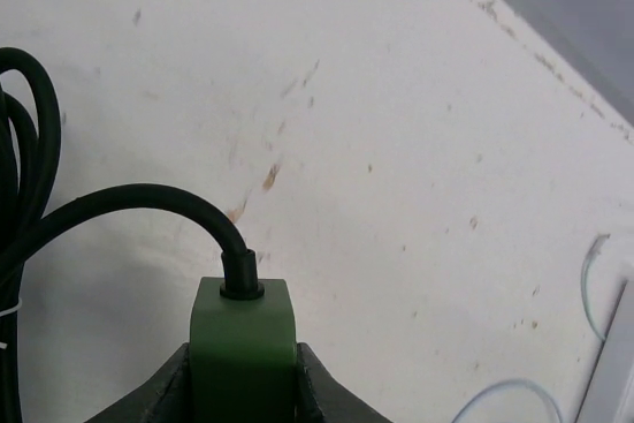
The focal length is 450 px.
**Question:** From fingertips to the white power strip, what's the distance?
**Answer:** 37.6 centimeters

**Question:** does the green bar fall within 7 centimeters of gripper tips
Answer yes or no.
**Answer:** yes

